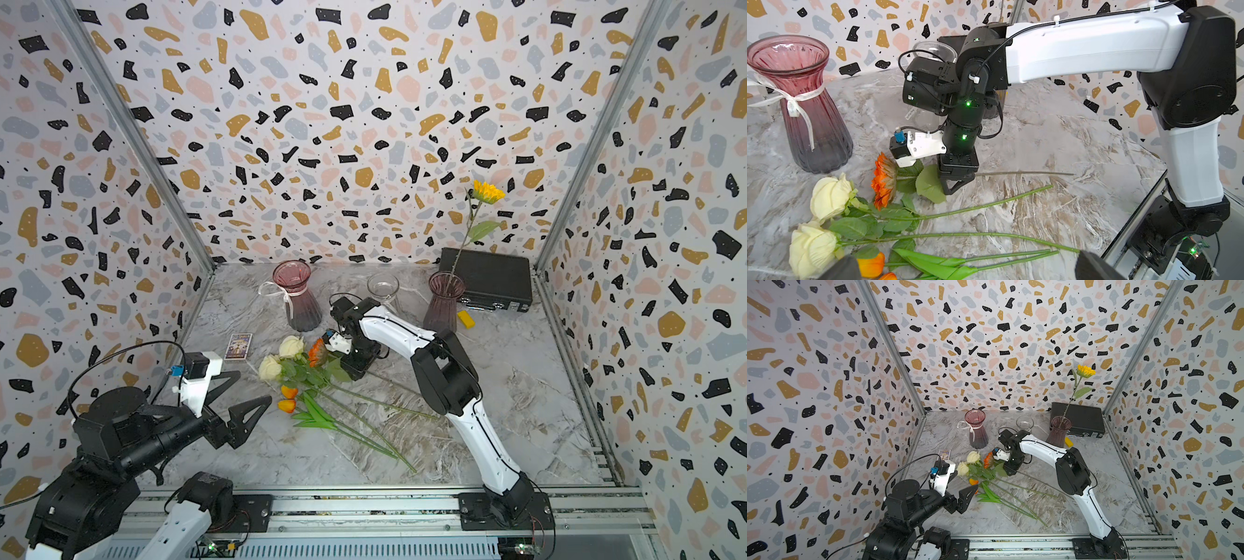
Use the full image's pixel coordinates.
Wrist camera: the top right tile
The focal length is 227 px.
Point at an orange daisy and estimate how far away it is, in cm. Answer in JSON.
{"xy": [882, 184], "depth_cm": 35.7}
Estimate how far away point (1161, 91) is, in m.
0.267
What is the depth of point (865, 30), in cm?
62.7
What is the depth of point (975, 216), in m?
0.438
